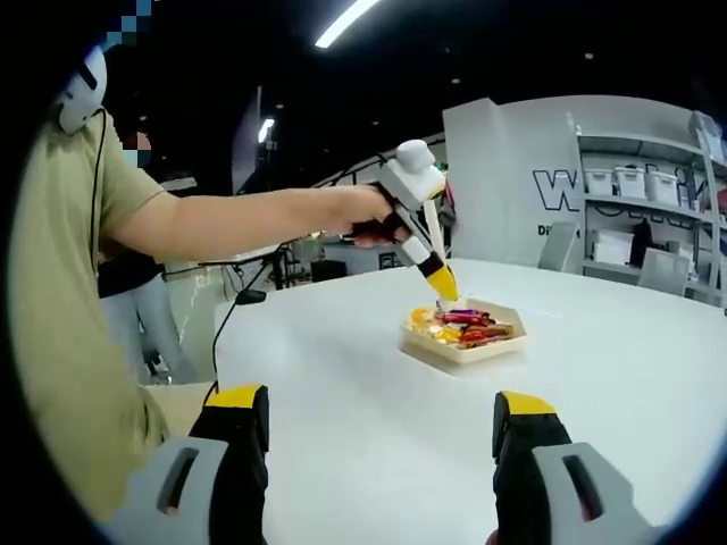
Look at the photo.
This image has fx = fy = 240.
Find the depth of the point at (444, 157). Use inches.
It's about 128.1 in away.
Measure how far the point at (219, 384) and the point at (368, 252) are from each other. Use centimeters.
The distance is about 237.6 cm.
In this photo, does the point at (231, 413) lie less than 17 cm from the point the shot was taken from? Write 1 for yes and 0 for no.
1
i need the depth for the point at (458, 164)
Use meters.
Its depth is about 2.549 m.
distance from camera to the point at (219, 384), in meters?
The point at (219, 384) sits about 0.256 m away.
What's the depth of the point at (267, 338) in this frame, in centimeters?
Roughly 40.5 cm.
